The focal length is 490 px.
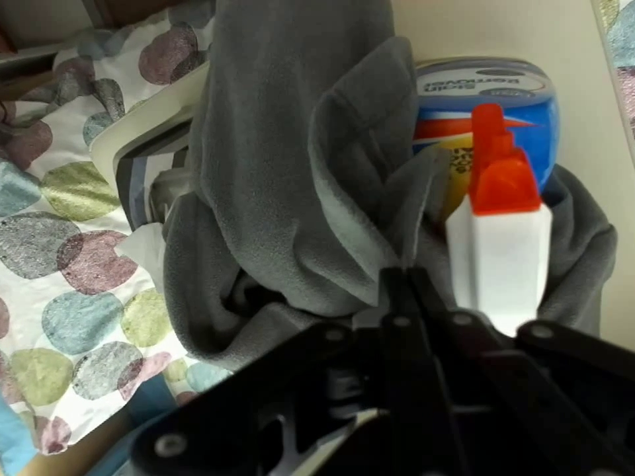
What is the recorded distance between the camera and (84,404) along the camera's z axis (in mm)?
964

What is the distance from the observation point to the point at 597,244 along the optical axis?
0.974 feet

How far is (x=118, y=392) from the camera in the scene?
1006 millimetres

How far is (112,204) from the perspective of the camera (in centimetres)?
94.2

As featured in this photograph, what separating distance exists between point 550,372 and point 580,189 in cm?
23.9

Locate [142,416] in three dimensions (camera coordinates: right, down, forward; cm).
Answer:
(-50.1, 51.3, 139.0)

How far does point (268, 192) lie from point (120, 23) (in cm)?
124.4

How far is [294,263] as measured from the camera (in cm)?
21.1

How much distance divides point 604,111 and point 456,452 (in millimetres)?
383

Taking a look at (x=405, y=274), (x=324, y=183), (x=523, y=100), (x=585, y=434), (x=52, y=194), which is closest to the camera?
(x=585, y=434)

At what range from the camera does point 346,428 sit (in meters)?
0.12

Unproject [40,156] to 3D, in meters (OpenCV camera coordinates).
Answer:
(-0.519, -0.153, 0.912)

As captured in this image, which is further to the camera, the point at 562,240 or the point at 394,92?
the point at 562,240

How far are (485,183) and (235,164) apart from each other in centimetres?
11.3

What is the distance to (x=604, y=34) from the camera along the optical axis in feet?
1.16

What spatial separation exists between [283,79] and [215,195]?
6.0cm

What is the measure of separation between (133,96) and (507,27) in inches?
30.10

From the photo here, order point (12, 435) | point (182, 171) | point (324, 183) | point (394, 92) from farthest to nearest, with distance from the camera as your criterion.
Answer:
point (12, 435), point (182, 171), point (394, 92), point (324, 183)

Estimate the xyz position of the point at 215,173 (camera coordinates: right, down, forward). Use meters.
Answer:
(-0.046, -0.029, 0.218)

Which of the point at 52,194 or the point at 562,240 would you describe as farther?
the point at 52,194

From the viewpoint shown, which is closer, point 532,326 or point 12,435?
point 532,326

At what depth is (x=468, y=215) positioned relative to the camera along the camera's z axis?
0.15 metres

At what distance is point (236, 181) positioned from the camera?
0.22 meters
